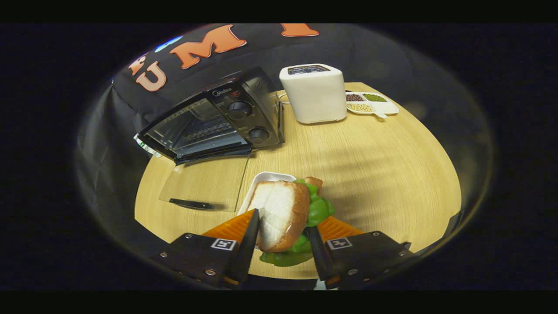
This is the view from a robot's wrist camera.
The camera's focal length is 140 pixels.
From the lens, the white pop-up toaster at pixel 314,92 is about 23.8cm away.
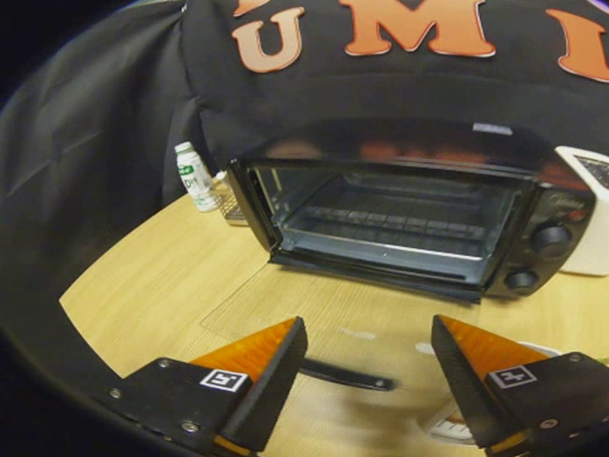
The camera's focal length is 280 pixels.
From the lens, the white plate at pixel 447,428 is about 16.8cm away.
